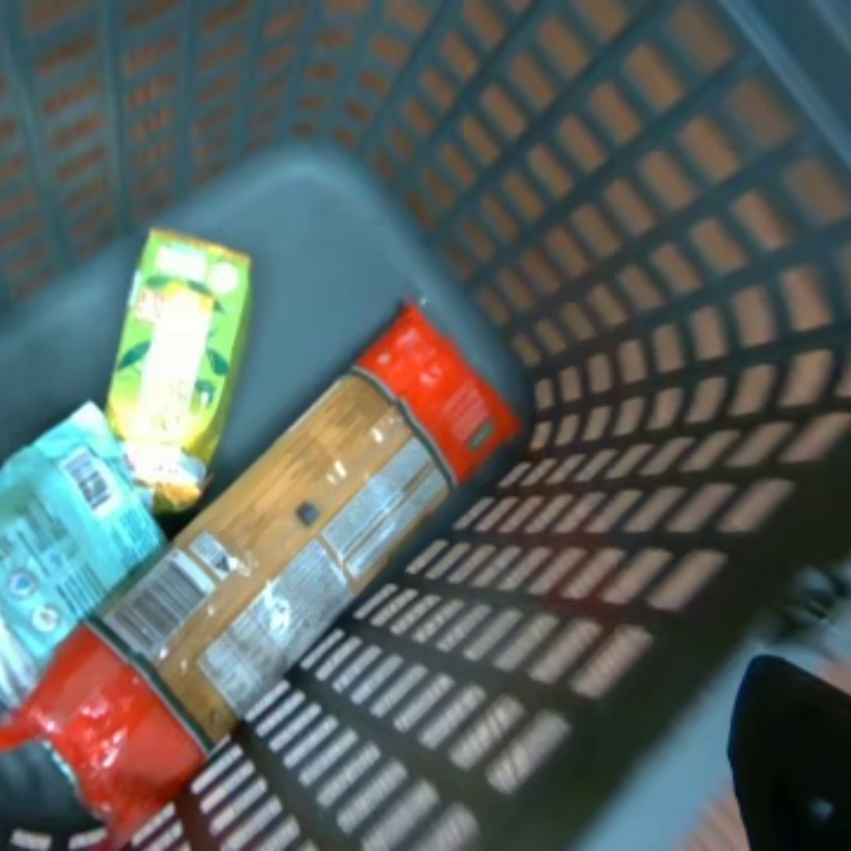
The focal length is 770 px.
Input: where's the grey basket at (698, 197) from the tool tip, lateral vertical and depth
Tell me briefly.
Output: Estimate: 16cm to the right, 2cm up and 25cm forward.
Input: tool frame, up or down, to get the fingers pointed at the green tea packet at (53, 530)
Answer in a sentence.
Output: In the gripper frame, the vertical direction toward the green tea packet at (53, 530) is down.
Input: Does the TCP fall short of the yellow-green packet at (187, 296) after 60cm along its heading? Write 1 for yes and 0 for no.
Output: 0
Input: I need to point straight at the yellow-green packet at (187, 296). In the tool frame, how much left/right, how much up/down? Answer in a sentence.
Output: Aligning the claw with the yellow-green packet at (187, 296) in the gripper frame takes 6cm to the left and 4cm down.
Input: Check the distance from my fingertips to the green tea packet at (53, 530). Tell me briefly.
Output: Looks like 26cm.
